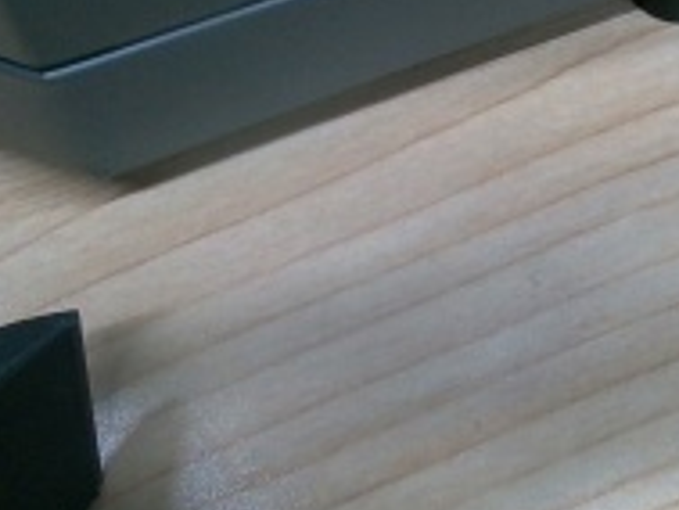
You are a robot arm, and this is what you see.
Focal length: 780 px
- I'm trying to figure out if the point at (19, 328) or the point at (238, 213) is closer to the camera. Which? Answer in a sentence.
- Depth-wise, of the point at (19, 328) and the point at (238, 213), the nearer is the point at (19, 328).
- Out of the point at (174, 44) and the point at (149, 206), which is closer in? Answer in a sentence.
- Weighing the point at (174, 44) against the point at (149, 206) for camera distance, the nearer is the point at (174, 44).
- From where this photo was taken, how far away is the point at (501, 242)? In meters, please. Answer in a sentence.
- The point at (501, 242) appears at a camera distance of 0.145 meters.
